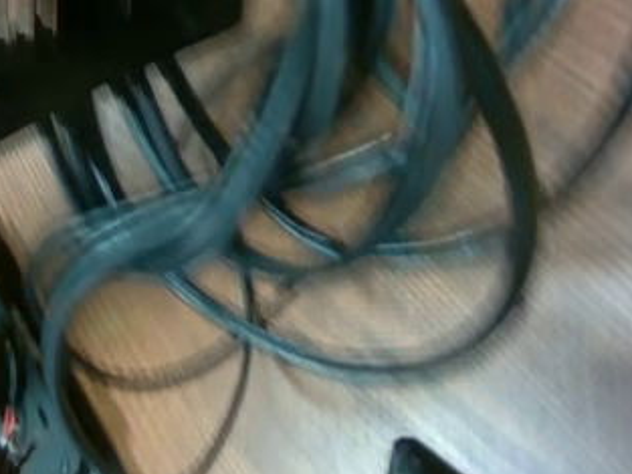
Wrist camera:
Camera-to-spot at pixel <251, 382> range? I need it in m. Number only.
0.329
How much farther into the scene does the spot at pixel <5, 412> lie than the spot at pixel <425, 325>? I need it in m. Number only.
0.124
the spot at pixel <35, 73> vs the spot at pixel <7, 343>, which is further away
spot at pixel <7, 343>
Report the depth value at the spot at pixel <410, 370>. I need it in m. Number only.
0.280
I'd like the distance from the camera to the spot at pixel <289, 251>. I need it in m. Number only.
0.311
